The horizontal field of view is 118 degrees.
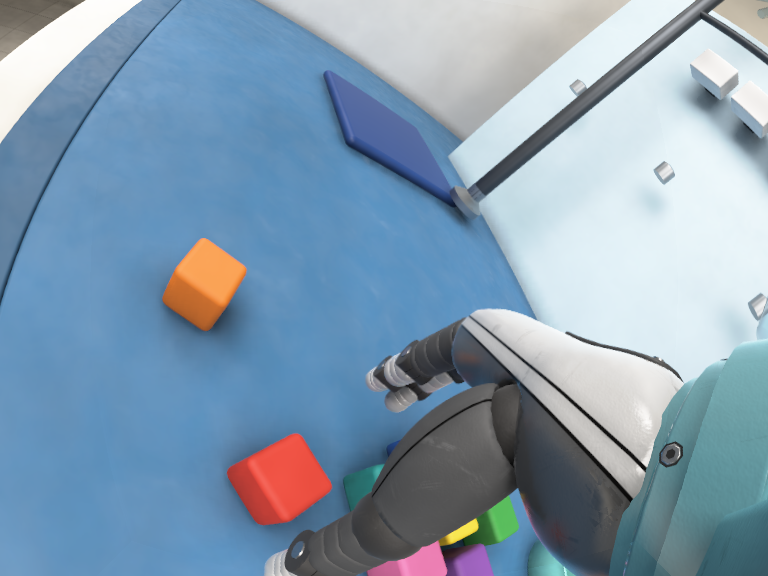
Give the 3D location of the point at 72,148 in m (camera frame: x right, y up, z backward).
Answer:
(-0.252, 0.113, -0.213)

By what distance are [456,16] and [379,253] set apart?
1.026 meters

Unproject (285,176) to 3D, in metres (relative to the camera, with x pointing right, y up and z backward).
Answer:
(-0.112, 0.127, -0.403)

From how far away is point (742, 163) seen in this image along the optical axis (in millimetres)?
461

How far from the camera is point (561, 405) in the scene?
0.063 m

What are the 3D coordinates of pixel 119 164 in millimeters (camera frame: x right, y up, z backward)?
(-219, 102, -244)

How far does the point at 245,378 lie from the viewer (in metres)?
0.234

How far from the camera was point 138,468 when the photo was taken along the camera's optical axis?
152mm

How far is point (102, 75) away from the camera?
271 mm

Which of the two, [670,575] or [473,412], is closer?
[670,575]

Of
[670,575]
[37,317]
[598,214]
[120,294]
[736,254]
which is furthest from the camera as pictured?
[598,214]

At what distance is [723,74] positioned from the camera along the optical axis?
1.397 feet

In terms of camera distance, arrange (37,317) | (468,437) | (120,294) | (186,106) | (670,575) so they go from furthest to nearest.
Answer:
(186,106) → (120,294) → (37,317) → (468,437) → (670,575)

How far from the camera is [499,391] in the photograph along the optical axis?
0.085m

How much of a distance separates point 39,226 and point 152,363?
0.125m

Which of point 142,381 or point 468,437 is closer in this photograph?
point 468,437

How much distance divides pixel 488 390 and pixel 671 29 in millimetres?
803

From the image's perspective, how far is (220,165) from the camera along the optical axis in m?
0.335

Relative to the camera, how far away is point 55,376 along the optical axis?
14.2cm

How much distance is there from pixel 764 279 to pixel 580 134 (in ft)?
1.722

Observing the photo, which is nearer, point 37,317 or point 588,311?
point 37,317

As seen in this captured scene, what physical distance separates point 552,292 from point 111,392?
0.773 m

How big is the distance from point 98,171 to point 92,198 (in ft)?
0.102
